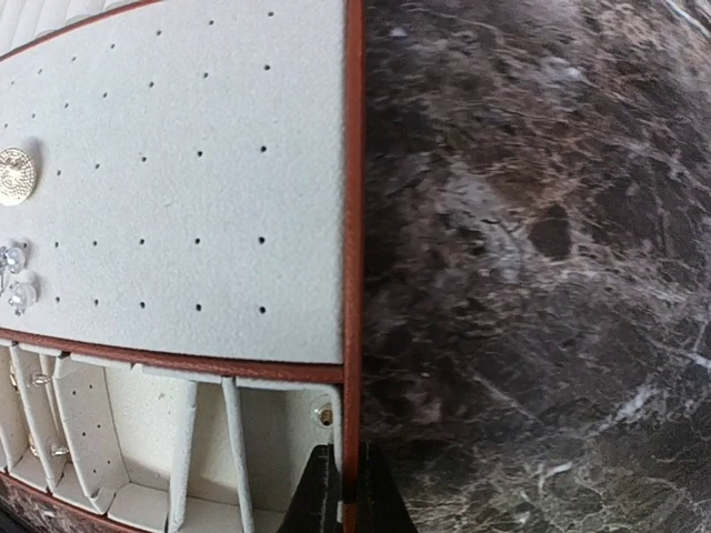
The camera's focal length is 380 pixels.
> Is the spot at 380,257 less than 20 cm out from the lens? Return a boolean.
true
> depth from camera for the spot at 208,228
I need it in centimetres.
roughly 7.5 cm
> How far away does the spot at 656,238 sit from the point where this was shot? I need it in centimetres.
roughly 10.3 cm
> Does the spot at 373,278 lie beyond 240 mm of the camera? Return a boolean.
false
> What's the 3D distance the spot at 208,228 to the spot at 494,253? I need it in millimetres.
roughly 80 mm
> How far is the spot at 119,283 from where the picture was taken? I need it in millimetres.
roughly 77 mm
